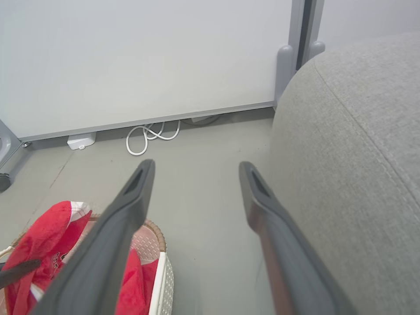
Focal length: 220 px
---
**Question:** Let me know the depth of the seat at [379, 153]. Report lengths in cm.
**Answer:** 16.3 cm.

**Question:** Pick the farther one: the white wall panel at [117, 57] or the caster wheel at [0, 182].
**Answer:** The caster wheel.

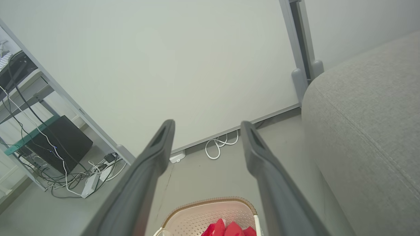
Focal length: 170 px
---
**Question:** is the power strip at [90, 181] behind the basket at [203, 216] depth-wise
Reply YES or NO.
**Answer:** YES.

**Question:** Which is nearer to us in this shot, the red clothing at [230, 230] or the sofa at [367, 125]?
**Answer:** The sofa.

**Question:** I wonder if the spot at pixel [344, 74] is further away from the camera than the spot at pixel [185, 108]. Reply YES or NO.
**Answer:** NO.

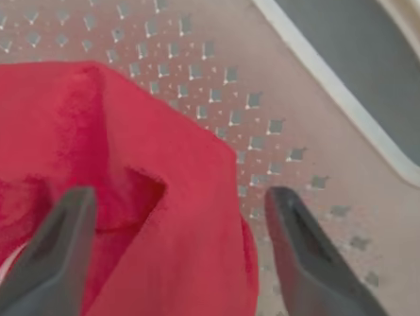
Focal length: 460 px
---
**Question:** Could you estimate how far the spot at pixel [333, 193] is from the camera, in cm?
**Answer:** 14.4 cm.

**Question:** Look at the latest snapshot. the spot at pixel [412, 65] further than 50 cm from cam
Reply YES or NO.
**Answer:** NO.

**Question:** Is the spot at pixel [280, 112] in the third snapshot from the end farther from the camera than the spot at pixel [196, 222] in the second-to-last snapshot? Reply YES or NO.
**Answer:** NO.

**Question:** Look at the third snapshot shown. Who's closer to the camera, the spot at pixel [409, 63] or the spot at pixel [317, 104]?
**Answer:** The spot at pixel [317, 104].

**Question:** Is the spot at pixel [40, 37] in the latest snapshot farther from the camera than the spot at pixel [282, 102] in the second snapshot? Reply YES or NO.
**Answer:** NO.

